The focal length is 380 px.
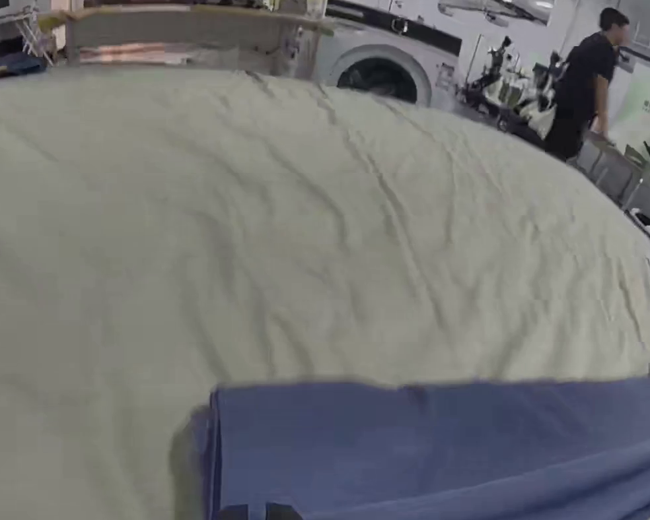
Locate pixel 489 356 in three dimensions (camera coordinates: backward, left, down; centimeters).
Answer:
(-27.8, -13.3, 7.0)

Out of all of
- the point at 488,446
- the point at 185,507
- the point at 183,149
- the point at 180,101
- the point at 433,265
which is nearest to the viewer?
the point at 185,507

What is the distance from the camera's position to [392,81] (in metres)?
1.527

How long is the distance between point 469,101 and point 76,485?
24.342ft

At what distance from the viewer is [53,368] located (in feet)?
0.526

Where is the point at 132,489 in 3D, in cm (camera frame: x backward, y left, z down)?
(-13.1, 8.5, 10.2)

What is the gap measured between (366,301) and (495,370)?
0.114 metres

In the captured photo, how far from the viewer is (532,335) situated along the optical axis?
0.319 metres

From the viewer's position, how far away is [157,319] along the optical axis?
210 mm

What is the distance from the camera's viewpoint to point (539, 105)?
4.039 meters

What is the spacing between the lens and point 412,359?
0.818 ft

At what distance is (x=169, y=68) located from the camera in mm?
786

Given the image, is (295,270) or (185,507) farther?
(295,270)

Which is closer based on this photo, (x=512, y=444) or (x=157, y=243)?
(x=512, y=444)

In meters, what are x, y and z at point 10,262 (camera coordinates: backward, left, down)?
(-0.206, 0.221, -0.010)

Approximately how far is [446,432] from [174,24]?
3.763ft

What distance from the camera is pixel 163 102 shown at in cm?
53.9

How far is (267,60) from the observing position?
139.8cm

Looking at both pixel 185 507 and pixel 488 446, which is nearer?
pixel 185 507

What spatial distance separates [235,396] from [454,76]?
1707 millimetres

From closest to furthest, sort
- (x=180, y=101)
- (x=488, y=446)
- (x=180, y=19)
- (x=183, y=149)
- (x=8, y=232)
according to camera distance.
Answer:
1. (x=488, y=446)
2. (x=8, y=232)
3. (x=183, y=149)
4. (x=180, y=101)
5. (x=180, y=19)

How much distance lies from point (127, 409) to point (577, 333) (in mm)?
422

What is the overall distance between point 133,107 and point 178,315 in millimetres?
435
